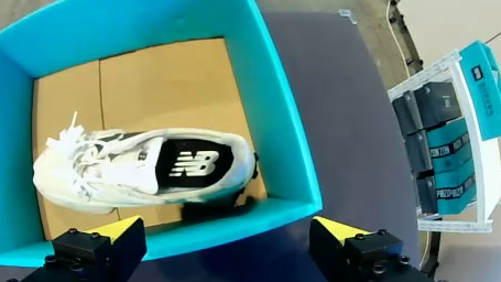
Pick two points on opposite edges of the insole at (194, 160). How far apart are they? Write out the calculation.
Physical size ~ 4.7 cm
Edge pixels: (194, 139), (194, 187)
Size in pixels = 187 - 139 = 48 px
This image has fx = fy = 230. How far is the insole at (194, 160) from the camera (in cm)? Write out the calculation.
Distance = focal length * physical size / size in pixels = 230 * 4.7 / 48 = 22.5 cm
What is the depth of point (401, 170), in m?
0.365
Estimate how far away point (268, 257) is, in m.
0.300
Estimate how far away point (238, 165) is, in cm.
19.9
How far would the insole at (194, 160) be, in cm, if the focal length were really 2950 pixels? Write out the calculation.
Distance = focal length * physical size / size in pixels = 2950 * 4.7 / 48 = 288.9 cm
